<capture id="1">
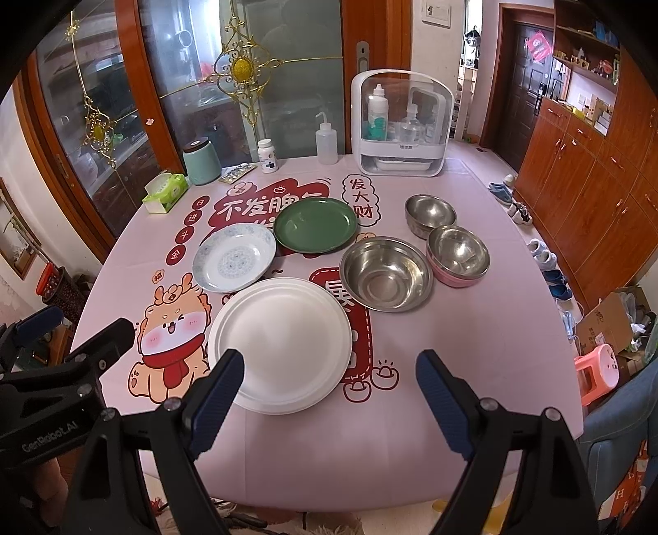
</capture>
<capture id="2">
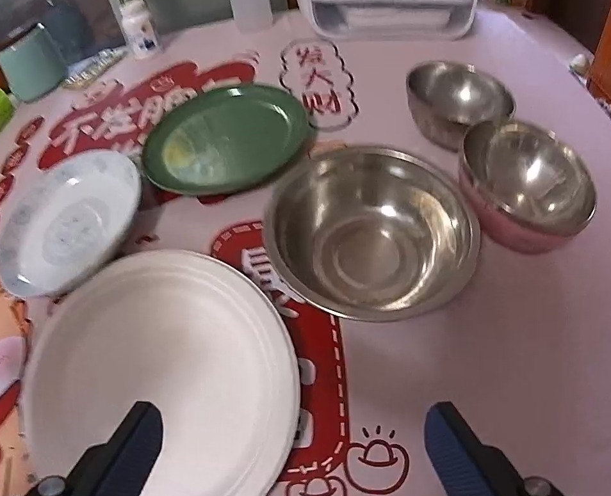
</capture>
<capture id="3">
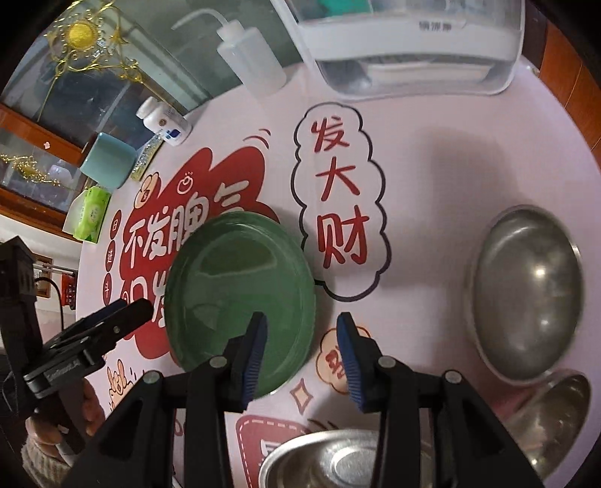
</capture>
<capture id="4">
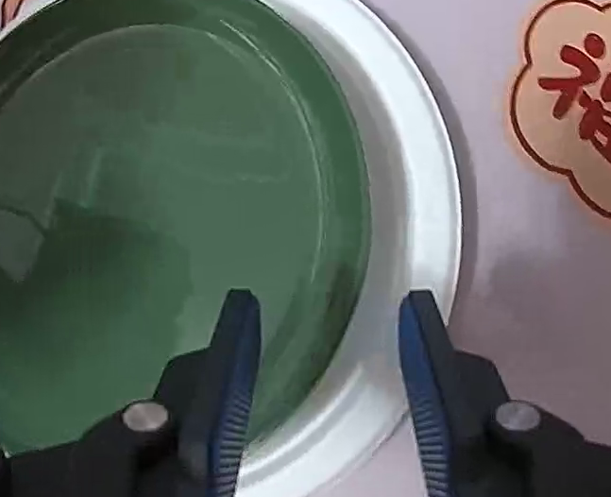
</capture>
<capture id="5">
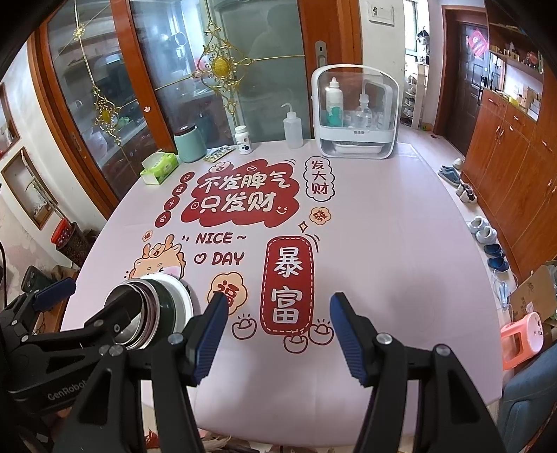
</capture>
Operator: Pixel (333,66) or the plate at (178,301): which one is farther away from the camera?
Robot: It would be pixel (333,66).
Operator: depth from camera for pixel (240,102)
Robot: Roughly 71.8cm from the viewpoint.
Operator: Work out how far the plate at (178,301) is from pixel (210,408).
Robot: I get 21.3cm.
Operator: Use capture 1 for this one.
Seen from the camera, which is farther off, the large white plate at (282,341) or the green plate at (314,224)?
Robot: The green plate is the farther one.
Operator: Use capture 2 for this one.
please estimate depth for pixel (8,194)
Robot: Close to 41.5cm.
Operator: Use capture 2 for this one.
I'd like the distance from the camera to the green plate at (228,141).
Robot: About 39.7cm from the camera.
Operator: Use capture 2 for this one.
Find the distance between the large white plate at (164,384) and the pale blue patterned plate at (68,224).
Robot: About 21.3cm, straight-line.
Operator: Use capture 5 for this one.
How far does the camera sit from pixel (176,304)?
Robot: The camera is 35.6cm from pixel (176,304).
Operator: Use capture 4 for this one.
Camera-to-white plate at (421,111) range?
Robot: Estimated at 18.4cm.
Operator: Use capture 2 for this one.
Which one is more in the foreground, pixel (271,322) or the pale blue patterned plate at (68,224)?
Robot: Pixel (271,322) is nearer the lens.
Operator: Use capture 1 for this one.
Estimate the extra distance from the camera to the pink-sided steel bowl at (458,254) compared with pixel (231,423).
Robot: Estimated 11.0cm.
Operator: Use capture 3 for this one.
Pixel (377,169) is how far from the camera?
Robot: Somewhere near 19.2cm.
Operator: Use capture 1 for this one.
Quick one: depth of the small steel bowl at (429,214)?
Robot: I'd say 49.3cm.
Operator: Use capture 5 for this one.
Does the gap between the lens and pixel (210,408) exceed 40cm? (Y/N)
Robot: N
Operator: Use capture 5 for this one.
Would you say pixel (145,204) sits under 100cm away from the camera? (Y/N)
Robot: Y
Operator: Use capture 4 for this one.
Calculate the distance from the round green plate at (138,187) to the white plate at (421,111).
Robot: 9.8cm or so.
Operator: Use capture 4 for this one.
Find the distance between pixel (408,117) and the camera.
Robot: 18.5cm.
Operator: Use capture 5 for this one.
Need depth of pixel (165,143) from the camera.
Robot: Roughly 82.4cm from the viewpoint.
